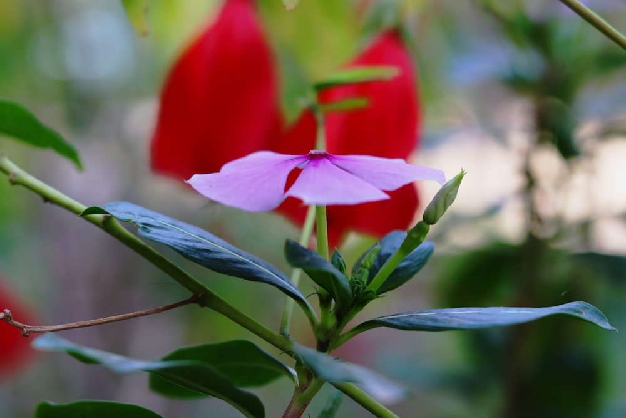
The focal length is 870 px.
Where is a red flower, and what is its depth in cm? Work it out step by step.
Location: (366, 139)
Edges: (338, 242), (390, 30)
Size in pixels = √((390 − 338)² + (242 − 30)²) = 218 px
Physical size ≈ 5.5 cm
Distance = focal length × physical size ÷ size in pixels = 870 × 5.5 ÷ 218 = 21.9 cm
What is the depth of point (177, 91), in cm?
22.9
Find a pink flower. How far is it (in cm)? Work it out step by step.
Location: (310, 182)
Edges: (191, 184), (443, 175)
Size in pixels = √((443 − 191)² + (184 − 175)²) = 252 px
Physical size ≈ 3.8 cm
Distance = focal length × physical size ÷ size in pixels = 870 × 3.8 ÷ 252 = 13.1 cm
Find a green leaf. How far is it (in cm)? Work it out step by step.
Location: (482, 317)
Edges: (353, 330), (601, 313)
Size in pixels = √((601 − 353)² + (330 − 313)²) = 249 px
Physical size ≈ 4.0 cm
Distance = focal length × physical size ÷ size in pixels = 870 × 4.0 ÷ 249 = 14.0 cm
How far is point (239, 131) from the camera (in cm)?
22.4
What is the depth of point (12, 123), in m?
0.184
